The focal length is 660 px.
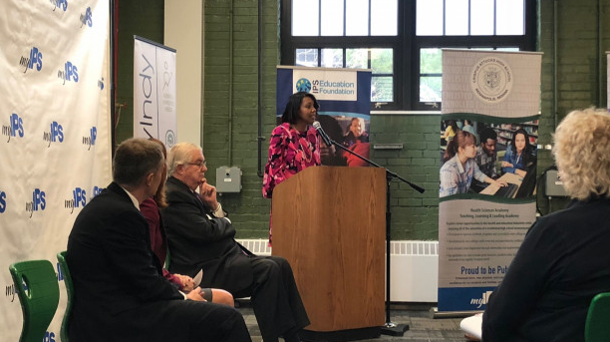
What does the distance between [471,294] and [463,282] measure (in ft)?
0.39

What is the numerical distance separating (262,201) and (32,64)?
3152 mm

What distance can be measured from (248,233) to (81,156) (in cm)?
264

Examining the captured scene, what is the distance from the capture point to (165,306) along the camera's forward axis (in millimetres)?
2425

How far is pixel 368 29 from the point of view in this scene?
20.6 feet

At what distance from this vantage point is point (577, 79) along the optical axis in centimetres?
595

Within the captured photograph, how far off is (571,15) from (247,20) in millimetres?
2940

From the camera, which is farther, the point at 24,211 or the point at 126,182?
the point at 24,211

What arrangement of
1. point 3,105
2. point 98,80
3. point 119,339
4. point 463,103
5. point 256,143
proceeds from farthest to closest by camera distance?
1. point 256,143
2. point 463,103
3. point 98,80
4. point 3,105
5. point 119,339

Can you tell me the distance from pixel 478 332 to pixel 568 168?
0.53 meters

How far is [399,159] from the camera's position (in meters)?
6.01

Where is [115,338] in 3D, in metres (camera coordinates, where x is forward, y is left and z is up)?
(2.37, 0.67, -0.59)

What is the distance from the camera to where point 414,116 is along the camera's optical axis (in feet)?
19.7

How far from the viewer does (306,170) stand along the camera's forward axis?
4.18m

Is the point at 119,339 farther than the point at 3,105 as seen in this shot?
No

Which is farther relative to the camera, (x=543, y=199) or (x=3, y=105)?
(x=543, y=199)

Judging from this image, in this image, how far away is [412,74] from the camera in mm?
6206

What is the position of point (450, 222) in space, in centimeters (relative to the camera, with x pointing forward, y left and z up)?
(515, -113, -40)

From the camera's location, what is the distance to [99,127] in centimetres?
392

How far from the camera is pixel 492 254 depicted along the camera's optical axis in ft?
17.0

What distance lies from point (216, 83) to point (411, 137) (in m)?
1.85

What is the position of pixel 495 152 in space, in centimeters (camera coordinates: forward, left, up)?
(523, -151, 15)

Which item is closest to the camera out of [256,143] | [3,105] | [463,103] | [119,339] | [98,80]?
[119,339]
